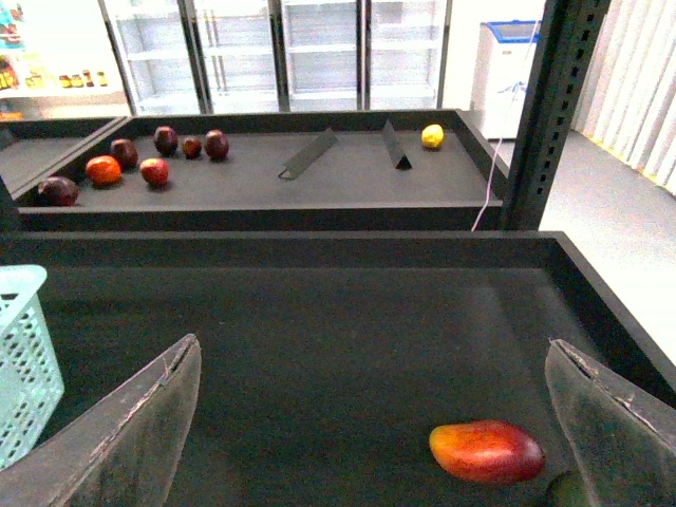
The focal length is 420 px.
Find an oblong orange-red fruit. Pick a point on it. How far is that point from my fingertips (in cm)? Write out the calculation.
Where the fingertips would meet: at (371, 353), depth ~ 10.0 cm
Oblong orange-red fruit: at (487, 452), depth ~ 45.5 cm
Forward = object depth - fingertip depth = 45.5 - 10.0 = 35.5 cm
Right of the fingertips ~ 15.5 cm
Down from the fingertips ~ 18.9 cm
Distance = sqrt(forward**2 + right**2 + down**2) = sqrt(35.5**2 + 15.5**2 + 18.9**2) = 43.1 cm
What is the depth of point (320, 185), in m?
1.160
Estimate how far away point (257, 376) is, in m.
0.614
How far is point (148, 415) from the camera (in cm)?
7.5
